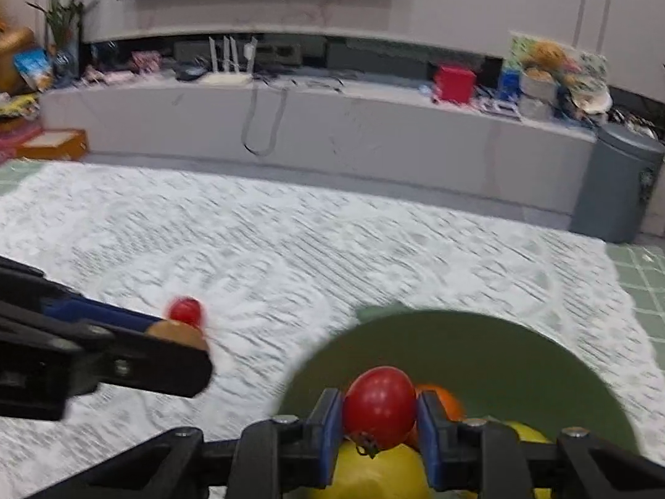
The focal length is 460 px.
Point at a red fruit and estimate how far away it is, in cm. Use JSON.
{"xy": [184, 308], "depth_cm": 35.9}
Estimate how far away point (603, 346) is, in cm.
41.0
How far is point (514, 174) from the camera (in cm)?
157.9
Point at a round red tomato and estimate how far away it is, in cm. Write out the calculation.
Location: (379, 403)
Edge pixels: (379, 367), (379, 451)
Apparent span = 451 - 367 = 84 px
Real span ≈ 2.7 cm
Distance from the camera = focal length * real span / apparent span = 460 * 2.7 / 84 = 14.8 cm
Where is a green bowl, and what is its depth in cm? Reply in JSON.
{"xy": [506, 372], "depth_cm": 29.9}
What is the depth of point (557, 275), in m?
0.503
